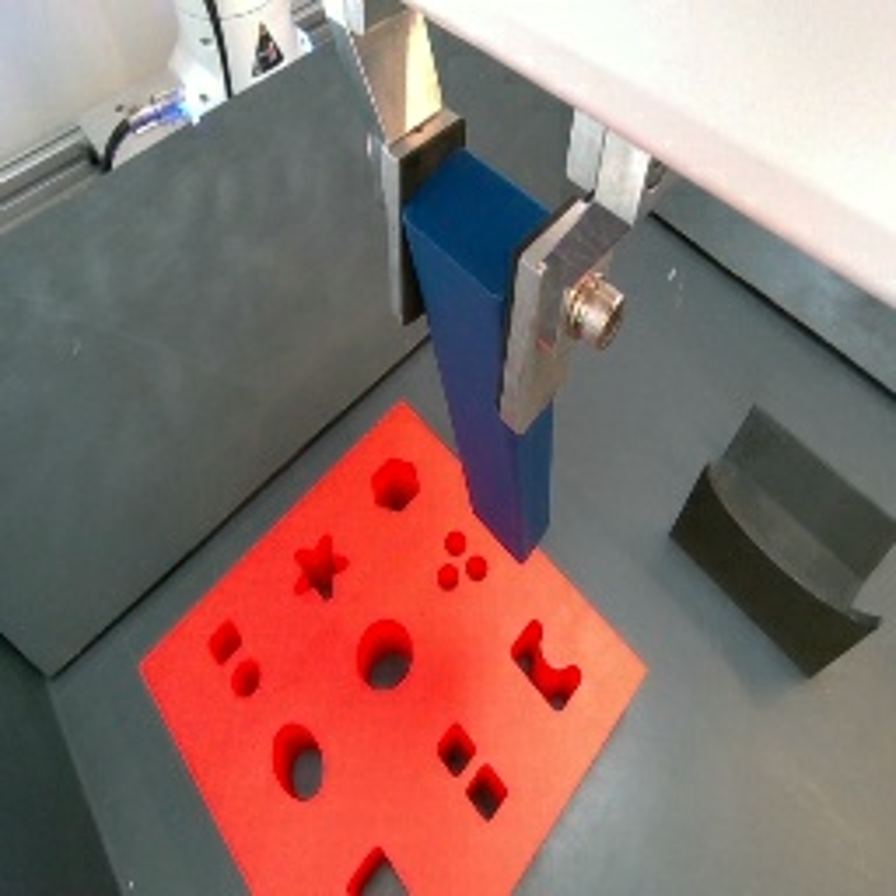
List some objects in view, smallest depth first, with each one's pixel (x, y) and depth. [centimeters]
- red shape sorting board: [376, 684]; 37.6 cm
- black curved block: [771, 523]; 42.7 cm

